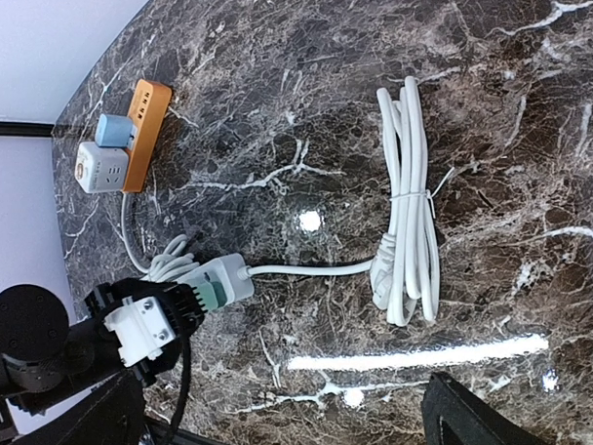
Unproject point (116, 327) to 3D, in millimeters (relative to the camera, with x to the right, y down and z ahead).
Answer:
(-148, 87, 239)

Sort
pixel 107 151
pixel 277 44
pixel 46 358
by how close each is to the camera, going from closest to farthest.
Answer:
pixel 46 358
pixel 277 44
pixel 107 151

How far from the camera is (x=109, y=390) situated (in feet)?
0.240

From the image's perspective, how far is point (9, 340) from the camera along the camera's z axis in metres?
0.138

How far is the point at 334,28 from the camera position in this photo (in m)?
0.274

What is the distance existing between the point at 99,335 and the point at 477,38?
0.389m

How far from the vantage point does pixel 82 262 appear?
0.609 metres

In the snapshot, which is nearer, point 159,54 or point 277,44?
point 277,44

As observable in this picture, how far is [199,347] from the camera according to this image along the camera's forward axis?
407mm

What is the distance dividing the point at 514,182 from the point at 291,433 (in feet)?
1.126

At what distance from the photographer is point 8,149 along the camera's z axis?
2.088ft

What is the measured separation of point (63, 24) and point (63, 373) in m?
0.584

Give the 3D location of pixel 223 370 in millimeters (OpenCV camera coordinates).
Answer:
(-90, 186, 385)

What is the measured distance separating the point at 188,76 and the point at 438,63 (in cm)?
29.8

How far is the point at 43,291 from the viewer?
174 millimetres

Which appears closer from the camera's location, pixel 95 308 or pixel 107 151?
pixel 95 308

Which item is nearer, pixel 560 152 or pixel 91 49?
pixel 560 152

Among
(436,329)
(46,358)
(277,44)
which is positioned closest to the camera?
(46,358)

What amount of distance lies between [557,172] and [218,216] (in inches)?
12.92

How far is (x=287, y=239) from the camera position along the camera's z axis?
0.319 metres

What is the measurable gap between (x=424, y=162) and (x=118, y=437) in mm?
233

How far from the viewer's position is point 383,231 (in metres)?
0.267

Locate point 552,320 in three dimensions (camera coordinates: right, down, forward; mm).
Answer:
(194, 73, 194)
